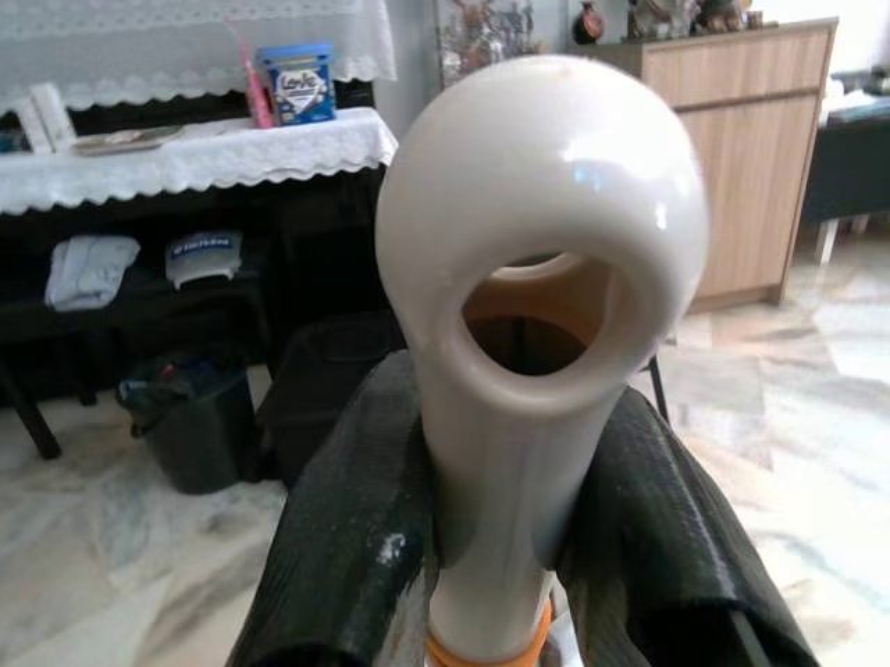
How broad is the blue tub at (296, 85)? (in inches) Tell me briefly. For the blue tub at (296, 85), the width is 5in.
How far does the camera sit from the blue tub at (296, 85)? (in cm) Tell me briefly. In camera coordinates, the blue tub at (296, 85) has a depth of 124cm.
